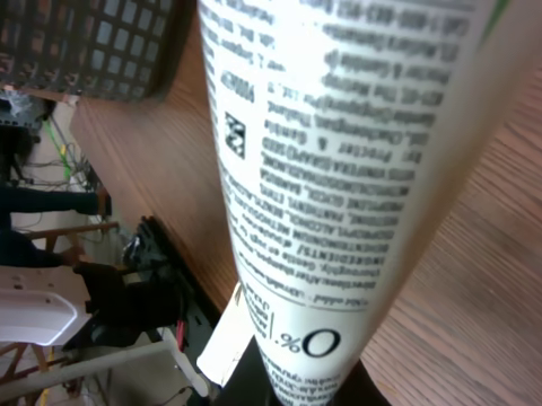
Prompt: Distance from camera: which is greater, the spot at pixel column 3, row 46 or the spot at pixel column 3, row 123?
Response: spot at pixel column 3, row 123

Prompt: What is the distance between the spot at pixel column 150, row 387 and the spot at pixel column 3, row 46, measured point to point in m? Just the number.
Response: 2.16

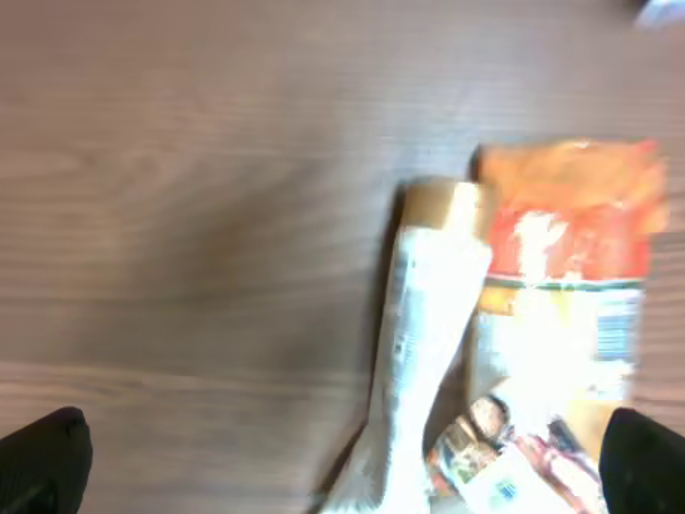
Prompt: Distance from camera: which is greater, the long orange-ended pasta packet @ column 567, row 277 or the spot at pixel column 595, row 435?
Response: long orange-ended pasta packet @ column 567, row 277

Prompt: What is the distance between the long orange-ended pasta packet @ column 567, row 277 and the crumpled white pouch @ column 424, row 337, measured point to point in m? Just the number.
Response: 0.08

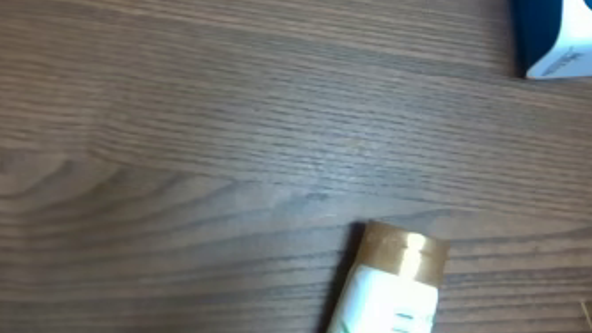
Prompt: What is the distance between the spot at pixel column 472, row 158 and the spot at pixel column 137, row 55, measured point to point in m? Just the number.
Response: 0.21

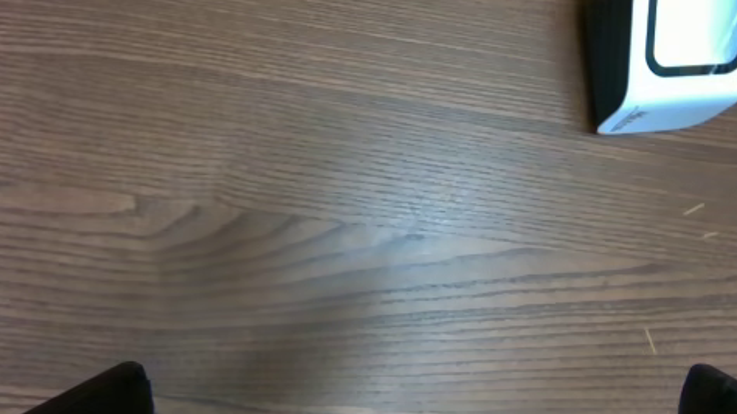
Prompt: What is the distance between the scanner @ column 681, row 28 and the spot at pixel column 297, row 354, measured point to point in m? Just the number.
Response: 0.32

